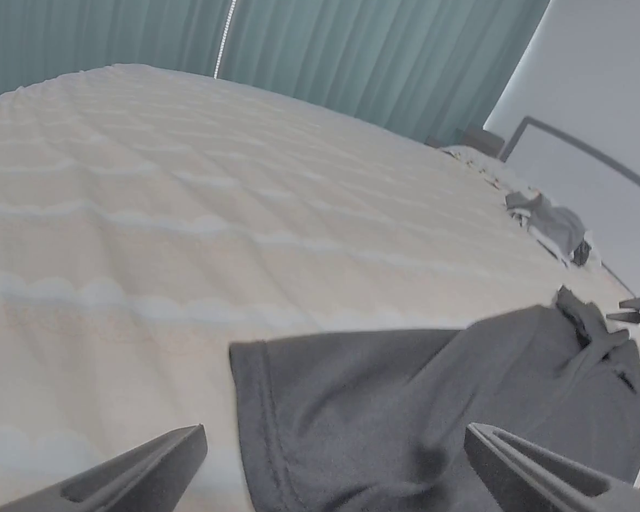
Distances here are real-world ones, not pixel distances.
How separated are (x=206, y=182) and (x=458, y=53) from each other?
1923 millimetres

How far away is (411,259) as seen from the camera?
0.266 metres

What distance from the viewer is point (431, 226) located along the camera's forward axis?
1.200ft

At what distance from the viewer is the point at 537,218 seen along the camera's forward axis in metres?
0.646

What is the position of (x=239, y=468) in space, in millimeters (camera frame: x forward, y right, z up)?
(85, -31, -77)

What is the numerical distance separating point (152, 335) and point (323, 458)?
92 mm

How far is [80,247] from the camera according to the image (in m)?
0.135

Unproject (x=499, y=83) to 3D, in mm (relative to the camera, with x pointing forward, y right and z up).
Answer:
(1588, 1202, 1227)

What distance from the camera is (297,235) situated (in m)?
0.226

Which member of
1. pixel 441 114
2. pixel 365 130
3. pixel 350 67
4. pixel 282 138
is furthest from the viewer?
pixel 441 114

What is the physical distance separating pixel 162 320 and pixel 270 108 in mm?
690

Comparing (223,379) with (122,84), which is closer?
(223,379)

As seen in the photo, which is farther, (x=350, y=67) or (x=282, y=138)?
(x=350, y=67)

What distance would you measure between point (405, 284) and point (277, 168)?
206mm

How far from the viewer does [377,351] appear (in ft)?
0.469

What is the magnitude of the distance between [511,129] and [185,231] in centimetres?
211.5

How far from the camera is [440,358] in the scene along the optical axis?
6.08 inches

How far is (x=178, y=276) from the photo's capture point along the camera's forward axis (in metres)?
0.149

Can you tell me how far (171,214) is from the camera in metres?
0.191

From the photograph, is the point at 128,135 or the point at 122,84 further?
the point at 122,84

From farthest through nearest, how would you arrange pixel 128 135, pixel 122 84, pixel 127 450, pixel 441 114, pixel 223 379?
pixel 441 114 > pixel 122 84 > pixel 128 135 > pixel 223 379 > pixel 127 450

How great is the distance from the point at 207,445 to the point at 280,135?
476mm

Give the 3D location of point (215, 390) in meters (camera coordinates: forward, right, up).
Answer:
(0.107, -0.045, -0.056)
